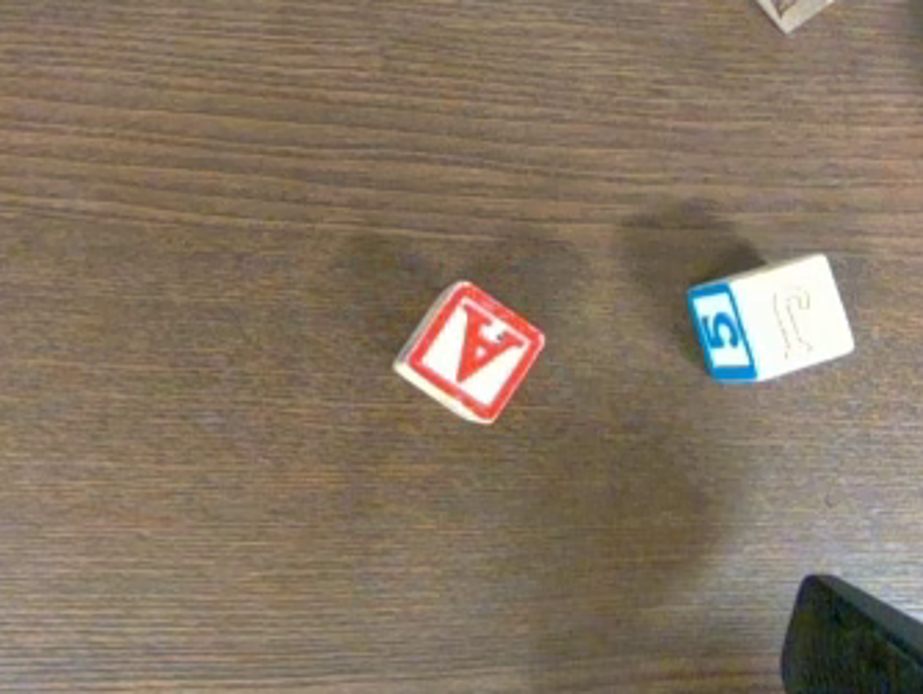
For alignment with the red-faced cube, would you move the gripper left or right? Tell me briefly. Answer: Looks like right.
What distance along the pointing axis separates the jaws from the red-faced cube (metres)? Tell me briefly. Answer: Looks like 0.15 m.
